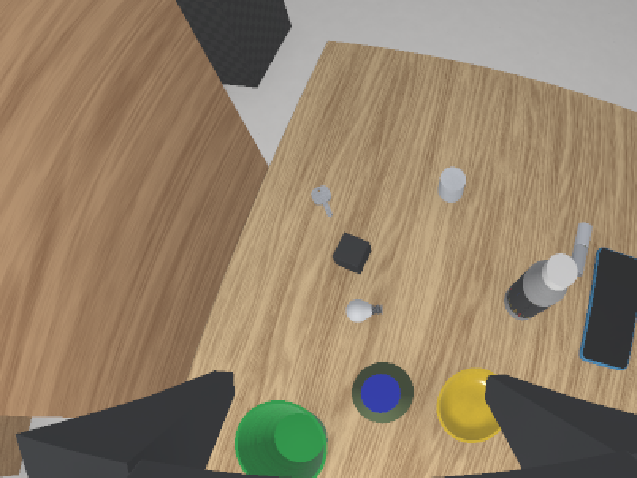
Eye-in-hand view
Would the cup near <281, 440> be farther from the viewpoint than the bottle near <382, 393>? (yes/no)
yes
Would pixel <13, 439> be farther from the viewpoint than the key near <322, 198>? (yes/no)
yes
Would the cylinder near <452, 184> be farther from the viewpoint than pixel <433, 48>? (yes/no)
no
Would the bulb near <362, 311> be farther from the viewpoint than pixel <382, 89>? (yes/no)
no
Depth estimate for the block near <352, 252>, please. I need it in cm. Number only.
45.5
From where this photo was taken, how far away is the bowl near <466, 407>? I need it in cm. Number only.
39.9
